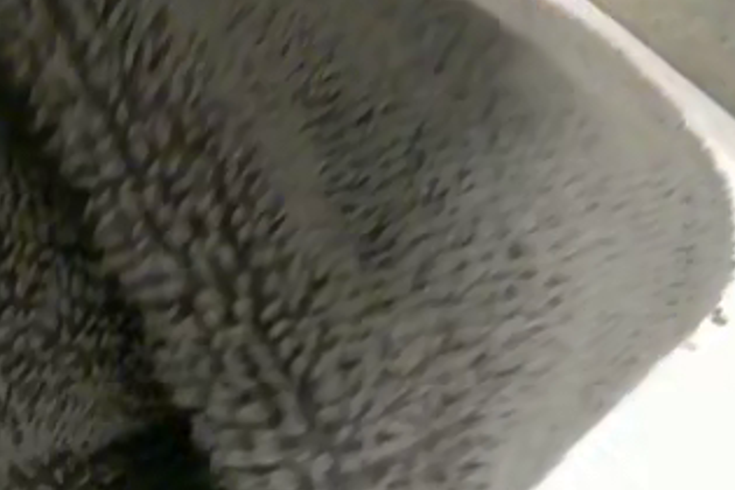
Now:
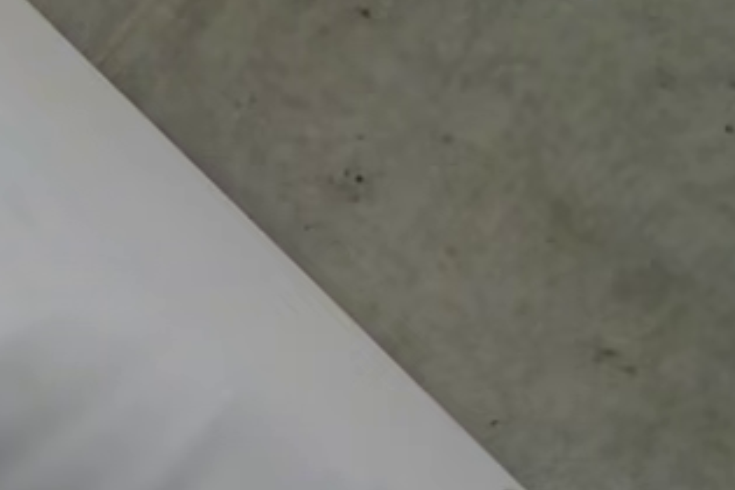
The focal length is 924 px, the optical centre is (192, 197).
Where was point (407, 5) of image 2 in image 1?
out of view
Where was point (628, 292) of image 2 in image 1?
out of view
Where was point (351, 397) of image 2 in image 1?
out of view
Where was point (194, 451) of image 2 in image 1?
out of view
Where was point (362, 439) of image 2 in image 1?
out of view
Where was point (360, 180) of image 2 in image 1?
out of view
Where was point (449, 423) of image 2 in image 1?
out of view
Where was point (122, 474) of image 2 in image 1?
out of view
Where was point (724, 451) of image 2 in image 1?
out of view
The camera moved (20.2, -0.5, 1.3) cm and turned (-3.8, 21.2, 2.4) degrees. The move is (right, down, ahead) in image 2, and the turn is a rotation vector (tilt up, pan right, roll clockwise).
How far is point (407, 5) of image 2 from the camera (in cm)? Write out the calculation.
Same point in image 1: out of view, so can't triangulate
Estimated depth ≈ 63.1 cm
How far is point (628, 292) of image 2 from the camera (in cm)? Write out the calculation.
Same point in image 1: out of view, so can't triangulate
Estimated depth ≈ 60.3 cm
